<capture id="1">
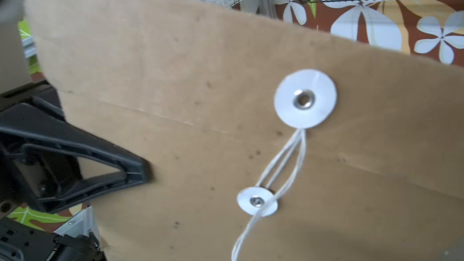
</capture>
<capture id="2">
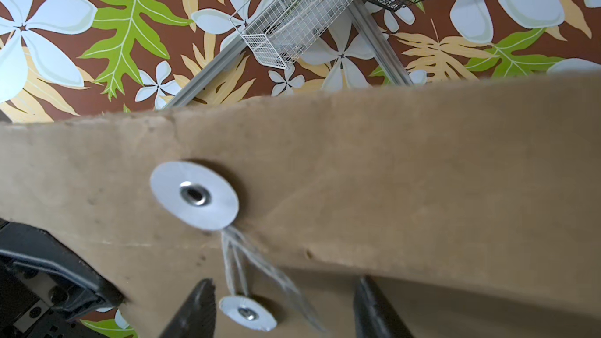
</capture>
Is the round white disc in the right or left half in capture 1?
right
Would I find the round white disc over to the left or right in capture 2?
left
